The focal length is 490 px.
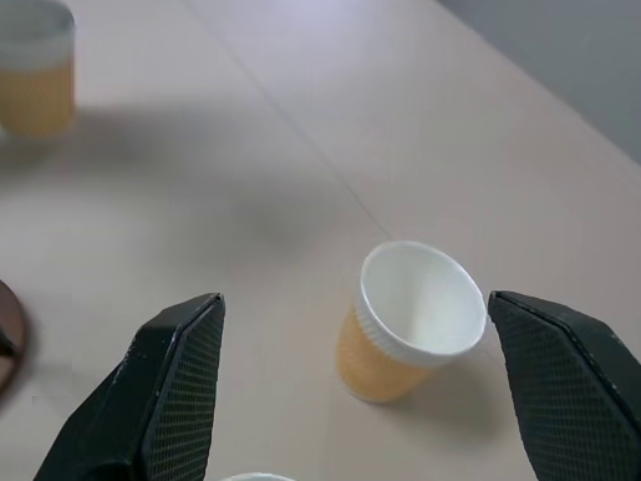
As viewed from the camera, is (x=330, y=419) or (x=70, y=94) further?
(x=70, y=94)

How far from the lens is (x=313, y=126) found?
0.477 m

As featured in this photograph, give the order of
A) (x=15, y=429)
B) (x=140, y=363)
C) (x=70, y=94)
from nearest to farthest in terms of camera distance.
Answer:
(x=140, y=363) → (x=15, y=429) → (x=70, y=94)

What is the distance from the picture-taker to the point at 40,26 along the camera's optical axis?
346 millimetres

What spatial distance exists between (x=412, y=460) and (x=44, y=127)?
0.351 meters

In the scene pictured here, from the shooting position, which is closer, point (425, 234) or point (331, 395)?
point (331, 395)

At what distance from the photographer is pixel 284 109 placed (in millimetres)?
483

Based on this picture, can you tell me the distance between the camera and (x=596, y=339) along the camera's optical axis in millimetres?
75

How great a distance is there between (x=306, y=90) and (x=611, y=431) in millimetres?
489

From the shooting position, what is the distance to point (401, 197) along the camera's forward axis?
0.444 meters

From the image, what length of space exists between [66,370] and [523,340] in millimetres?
257

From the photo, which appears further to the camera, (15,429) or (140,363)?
(15,429)

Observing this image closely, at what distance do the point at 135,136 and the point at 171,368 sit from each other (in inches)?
14.60

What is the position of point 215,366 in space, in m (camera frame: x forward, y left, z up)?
(0.095, 0.021, -0.025)

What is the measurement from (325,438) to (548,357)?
232mm

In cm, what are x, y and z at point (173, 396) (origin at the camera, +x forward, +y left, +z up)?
(6.8, 2.1, -2.2)

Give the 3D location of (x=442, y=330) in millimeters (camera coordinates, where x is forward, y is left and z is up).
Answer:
(290, -72, -54)

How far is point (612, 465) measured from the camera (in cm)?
6.4

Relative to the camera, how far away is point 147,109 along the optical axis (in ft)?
1.401

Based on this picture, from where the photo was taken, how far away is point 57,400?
0.838ft

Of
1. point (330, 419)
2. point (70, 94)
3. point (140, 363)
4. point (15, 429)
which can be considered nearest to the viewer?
point (140, 363)

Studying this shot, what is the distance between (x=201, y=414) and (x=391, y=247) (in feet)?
0.733

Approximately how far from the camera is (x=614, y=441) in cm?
6.4
